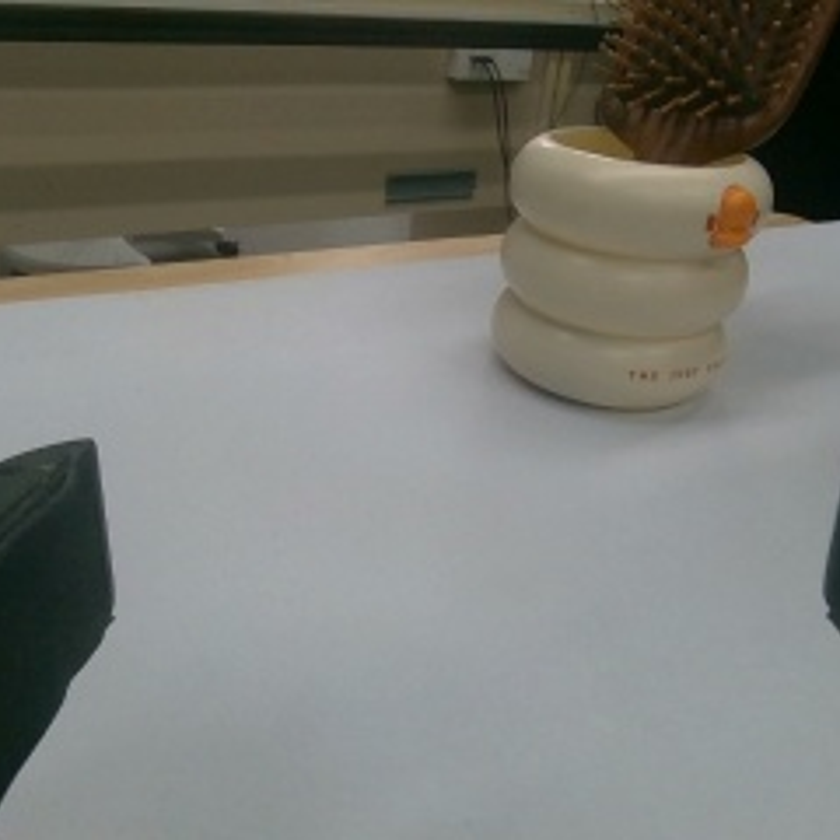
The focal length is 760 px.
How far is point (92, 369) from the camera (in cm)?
32.6
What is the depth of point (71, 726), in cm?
17.5
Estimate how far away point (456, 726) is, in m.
0.181
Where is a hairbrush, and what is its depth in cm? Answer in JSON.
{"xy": [712, 57], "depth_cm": 28.9}
